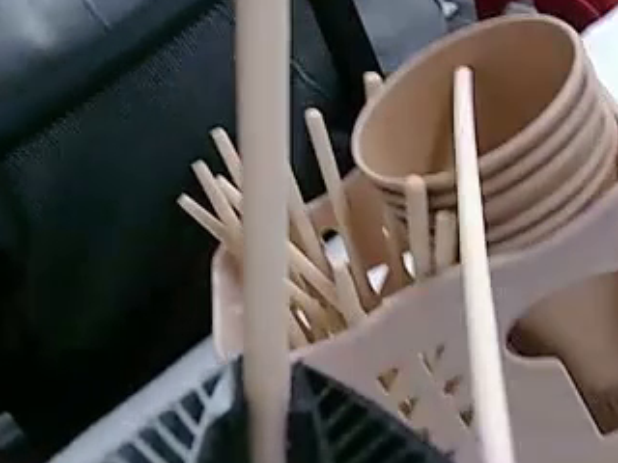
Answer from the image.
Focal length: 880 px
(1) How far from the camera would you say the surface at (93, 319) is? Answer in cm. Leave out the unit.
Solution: 63.4
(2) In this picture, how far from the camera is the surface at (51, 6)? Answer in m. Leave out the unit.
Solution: 0.603
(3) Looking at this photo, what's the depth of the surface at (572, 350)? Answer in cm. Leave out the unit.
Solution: 28.0
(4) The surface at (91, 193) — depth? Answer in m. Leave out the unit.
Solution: 0.575
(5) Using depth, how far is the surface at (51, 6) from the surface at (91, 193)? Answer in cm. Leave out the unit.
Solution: 13.9
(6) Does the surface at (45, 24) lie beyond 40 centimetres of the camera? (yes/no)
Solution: Yes.
